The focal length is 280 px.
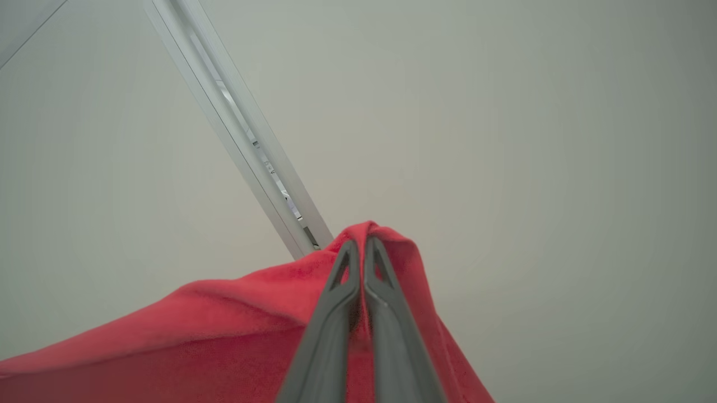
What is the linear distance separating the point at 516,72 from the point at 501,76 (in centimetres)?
1.8

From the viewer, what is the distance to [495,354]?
0.443m

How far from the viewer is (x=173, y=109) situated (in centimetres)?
39.1

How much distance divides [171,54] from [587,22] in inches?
20.47

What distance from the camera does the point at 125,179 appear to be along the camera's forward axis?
43.1 cm

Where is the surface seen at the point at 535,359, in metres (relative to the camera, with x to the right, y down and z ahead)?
(0.287, 0.221, 0.439)

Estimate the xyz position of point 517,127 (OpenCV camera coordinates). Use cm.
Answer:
(20.1, -12.1, 34.5)

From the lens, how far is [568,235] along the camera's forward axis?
1.230 feet

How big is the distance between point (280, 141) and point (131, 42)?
247mm

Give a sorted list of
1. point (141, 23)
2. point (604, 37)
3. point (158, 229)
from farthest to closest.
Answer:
point (158, 229)
point (141, 23)
point (604, 37)

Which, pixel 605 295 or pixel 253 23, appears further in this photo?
pixel 605 295

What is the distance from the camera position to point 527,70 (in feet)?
1.069

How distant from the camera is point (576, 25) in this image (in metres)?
0.304

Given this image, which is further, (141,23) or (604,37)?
(141,23)

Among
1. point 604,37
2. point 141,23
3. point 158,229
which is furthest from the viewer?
point 158,229

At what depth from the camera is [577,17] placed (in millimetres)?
301

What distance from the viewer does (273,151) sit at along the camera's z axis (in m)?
0.390

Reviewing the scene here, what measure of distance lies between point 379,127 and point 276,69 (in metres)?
0.153

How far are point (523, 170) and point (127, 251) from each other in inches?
24.87

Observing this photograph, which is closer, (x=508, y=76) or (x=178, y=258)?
(x=508, y=76)

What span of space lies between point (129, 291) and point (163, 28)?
0.433 meters

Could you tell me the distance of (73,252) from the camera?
0.476 metres

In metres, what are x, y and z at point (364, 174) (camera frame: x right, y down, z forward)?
(0.009, -0.067, 0.384)
